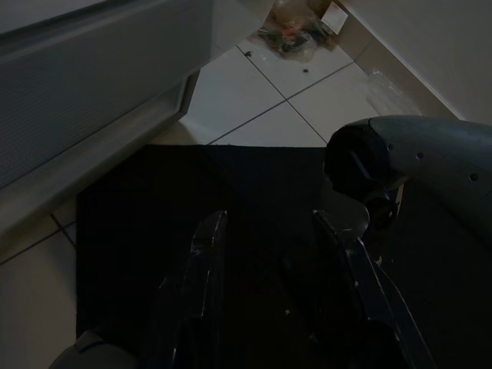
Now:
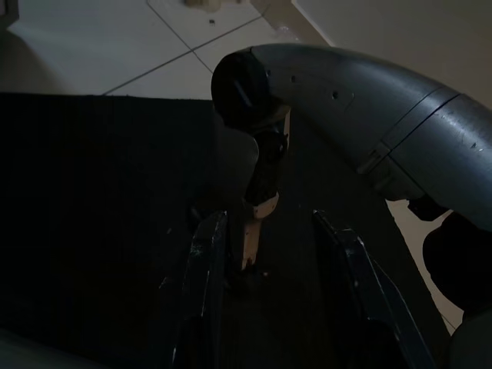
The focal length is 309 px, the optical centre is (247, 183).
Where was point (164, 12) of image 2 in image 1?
[262, 65]
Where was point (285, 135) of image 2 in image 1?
[397, 203]
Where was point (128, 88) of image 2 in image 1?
[230, 137]
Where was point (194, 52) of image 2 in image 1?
[289, 101]
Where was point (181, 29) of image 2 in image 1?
[277, 80]
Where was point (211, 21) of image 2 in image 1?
[305, 70]
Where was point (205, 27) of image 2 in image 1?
[299, 76]
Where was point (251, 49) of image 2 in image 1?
[370, 122]
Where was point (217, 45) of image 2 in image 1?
[310, 93]
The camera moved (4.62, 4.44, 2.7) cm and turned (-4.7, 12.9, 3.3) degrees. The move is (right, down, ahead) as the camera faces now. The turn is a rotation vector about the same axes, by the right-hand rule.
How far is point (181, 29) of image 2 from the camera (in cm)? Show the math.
In image 1: (277, 80)
Lens distortion: small
Without the rotation = (277, 80) rotated by (4.7, -12.9, -3.3) degrees = (200, 51)
Parallax in y = 51 - 29 = 22 px
Pixels from centre = 51 - 183 = -132 px
Depth = (focal length × move down - pixels from centre × move ahead) / parallax = (309 × 4.44 - (-132) × 2.7) / 22 = (1371.96 - (-356.4)) / 22 = 1728.36 / 22 = 78.6 cm
